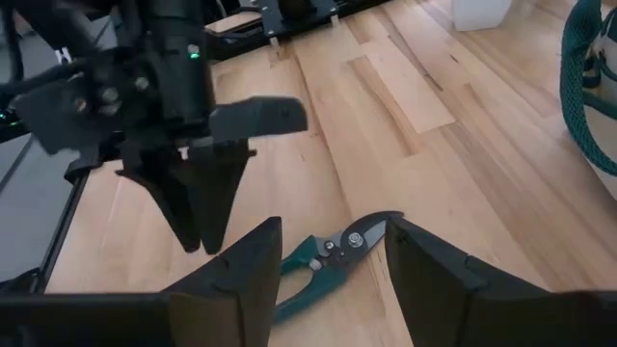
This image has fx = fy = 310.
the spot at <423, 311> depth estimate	7.9 cm
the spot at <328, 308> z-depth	24.0 cm
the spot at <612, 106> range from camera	17.9 cm
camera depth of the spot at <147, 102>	17.6 cm
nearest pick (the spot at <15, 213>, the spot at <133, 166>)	the spot at <133, 166>
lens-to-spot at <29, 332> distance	3.5 cm
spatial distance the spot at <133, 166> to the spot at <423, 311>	20.1 cm
